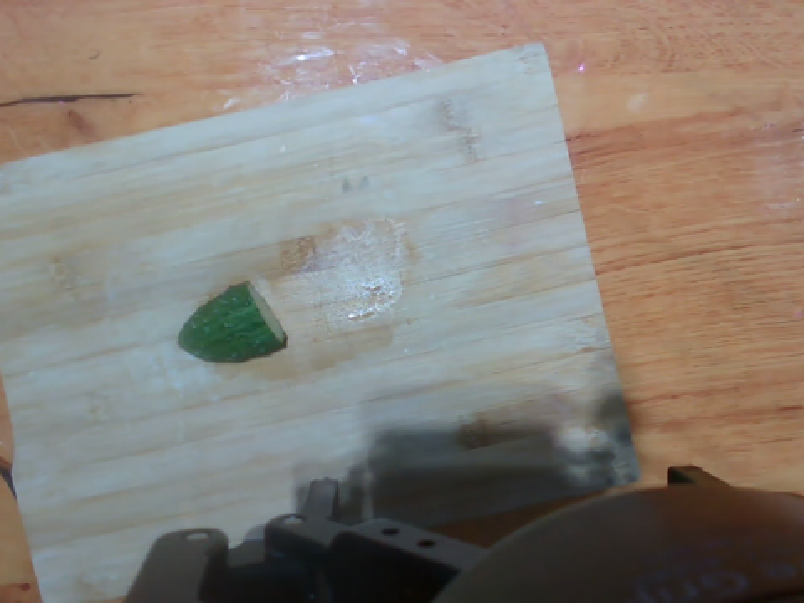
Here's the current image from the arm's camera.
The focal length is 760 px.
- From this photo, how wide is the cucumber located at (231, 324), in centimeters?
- About 4.6 centimeters.
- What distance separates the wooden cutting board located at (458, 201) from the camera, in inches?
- About 16.0 inches.
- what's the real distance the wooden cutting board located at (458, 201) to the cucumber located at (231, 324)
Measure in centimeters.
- About 13.7 centimeters.
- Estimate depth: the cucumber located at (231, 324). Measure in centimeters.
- About 37.4 centimeters.
